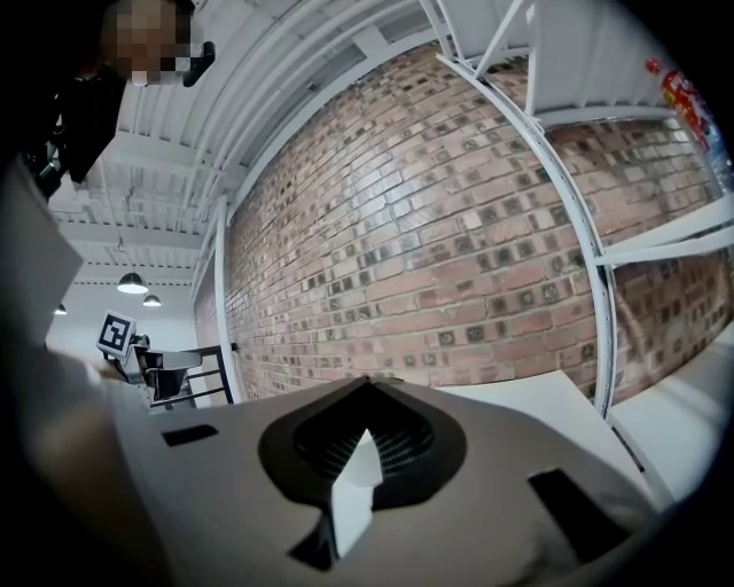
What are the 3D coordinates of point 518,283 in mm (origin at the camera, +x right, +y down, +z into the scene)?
(384, -19, 361)

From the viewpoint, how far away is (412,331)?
519 millimetres

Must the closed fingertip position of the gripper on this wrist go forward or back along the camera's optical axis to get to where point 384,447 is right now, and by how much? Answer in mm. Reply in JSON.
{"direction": "back", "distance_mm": 25}

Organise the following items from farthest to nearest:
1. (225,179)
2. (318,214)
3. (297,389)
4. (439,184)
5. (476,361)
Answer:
(225,179), (297,389), (318,214), (439,184), (476,361)

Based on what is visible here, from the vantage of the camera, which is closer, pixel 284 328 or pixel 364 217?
pixel 364 217

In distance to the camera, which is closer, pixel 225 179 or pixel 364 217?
pixel 364 217

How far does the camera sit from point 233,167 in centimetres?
149.5

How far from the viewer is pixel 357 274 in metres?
0.634

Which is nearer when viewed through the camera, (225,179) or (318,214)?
(318,214)

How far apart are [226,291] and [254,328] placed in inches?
37.00

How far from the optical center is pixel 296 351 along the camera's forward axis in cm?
85.3

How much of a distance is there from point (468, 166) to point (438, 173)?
95 millimetres

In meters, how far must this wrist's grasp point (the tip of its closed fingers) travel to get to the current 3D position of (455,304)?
0.425

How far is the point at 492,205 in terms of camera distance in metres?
0.388

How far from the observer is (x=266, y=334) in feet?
3.443

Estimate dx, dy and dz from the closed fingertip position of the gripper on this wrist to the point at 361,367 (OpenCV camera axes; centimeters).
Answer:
(-1.8, 23.5, 51.6)

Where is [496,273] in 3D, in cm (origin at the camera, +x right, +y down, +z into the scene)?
(33.4, -4.7, 39.3)

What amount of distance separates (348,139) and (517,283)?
2.983 feet

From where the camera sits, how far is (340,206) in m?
0.685

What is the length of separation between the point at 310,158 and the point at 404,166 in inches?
24.87

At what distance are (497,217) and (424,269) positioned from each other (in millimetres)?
253

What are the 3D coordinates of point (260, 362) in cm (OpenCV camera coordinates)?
(-81.2, 54.1, 112.9)

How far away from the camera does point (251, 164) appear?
1.586 metres

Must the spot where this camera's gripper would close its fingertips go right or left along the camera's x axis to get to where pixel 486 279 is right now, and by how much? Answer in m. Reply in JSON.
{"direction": "right", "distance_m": 0.320}

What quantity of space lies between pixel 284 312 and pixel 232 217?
5.456ft

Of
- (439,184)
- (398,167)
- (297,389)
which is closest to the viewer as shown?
(439,184)

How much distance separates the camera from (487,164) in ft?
1.249
